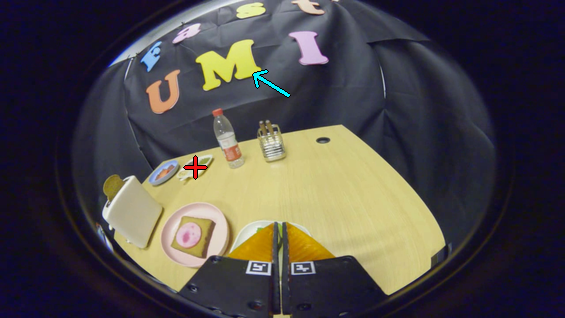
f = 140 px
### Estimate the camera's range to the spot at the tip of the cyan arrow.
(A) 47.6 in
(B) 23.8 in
B

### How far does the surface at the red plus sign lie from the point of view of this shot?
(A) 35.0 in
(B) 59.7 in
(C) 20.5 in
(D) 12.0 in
C

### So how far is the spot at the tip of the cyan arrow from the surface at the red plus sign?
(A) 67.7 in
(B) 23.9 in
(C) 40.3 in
B

